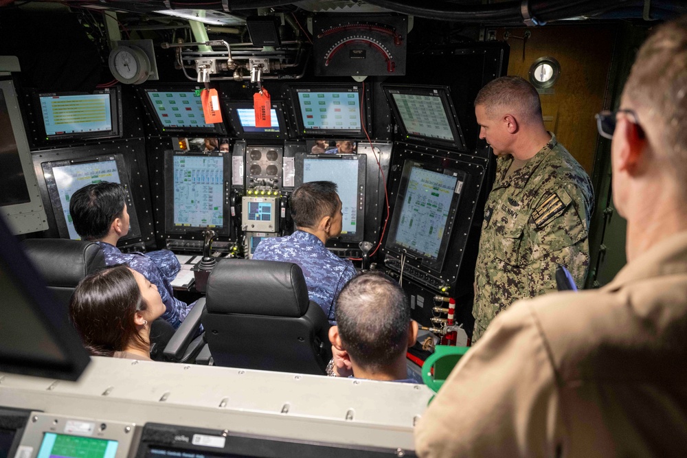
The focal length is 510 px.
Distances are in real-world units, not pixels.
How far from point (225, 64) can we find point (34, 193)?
4.90ft

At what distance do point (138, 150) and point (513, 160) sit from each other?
2.76m

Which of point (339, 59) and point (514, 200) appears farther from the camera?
point (339, 59)

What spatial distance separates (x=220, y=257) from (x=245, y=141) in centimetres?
88

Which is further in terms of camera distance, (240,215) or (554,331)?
(240,215)

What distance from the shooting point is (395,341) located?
1378 millimetres

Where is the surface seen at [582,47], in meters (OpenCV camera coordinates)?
(1.53, -1.16, 3.26)

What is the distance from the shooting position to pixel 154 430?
36.6 inches

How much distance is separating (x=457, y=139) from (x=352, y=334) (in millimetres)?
1889

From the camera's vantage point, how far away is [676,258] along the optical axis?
1.93 feet

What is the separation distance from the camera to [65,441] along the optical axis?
95 cm

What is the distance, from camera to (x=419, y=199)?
3271 millimetres

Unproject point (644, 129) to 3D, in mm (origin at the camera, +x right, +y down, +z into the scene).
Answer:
(379, -125, 641)

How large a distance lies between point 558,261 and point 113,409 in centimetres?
183

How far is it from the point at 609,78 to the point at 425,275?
1.73 metres

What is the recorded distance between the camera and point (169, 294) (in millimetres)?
2672

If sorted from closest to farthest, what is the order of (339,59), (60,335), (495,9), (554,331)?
1. (554,331)
2. (60,335)
3. (495,9)
4. (339,59)

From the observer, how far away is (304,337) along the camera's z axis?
1933 millimetres

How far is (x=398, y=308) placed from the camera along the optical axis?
1.42m

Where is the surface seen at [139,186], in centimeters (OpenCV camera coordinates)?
(-155, -32, 387)

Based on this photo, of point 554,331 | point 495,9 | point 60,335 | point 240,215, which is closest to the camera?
point 554,331

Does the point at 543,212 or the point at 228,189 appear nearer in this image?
the point at 543,212

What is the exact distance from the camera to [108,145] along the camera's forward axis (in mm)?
3734
